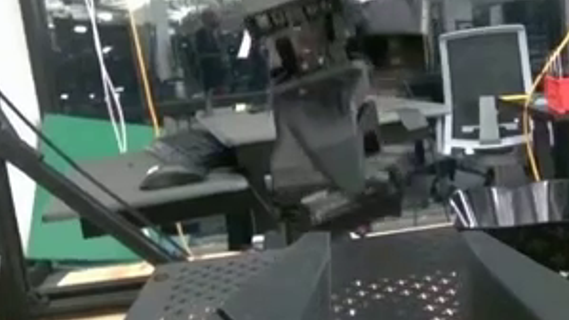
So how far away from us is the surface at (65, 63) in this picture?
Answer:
around 3.69 m
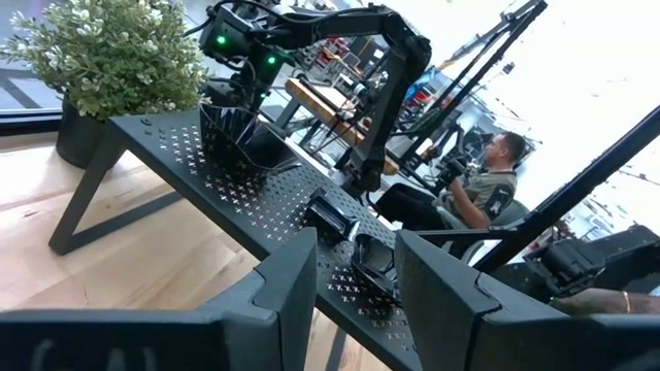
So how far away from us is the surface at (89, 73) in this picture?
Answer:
around 0.30 m
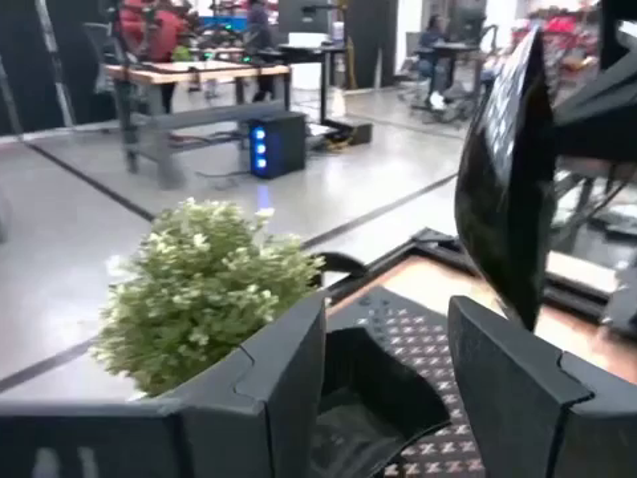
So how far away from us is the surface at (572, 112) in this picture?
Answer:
around 0.17 m
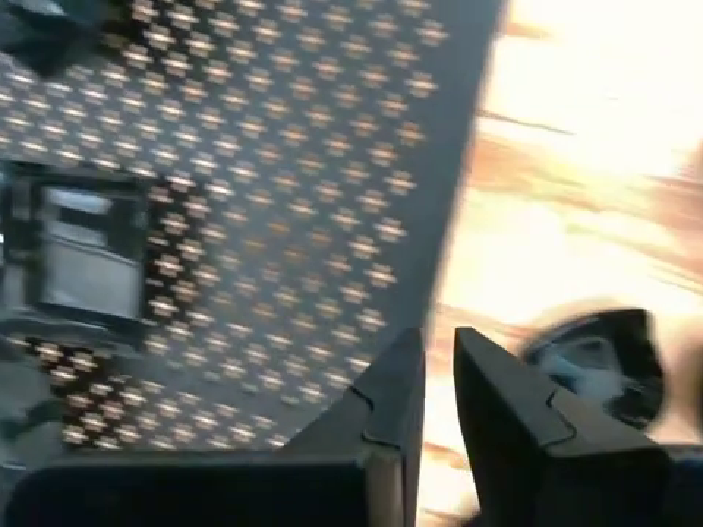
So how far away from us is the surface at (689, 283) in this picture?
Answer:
around 0.27 m
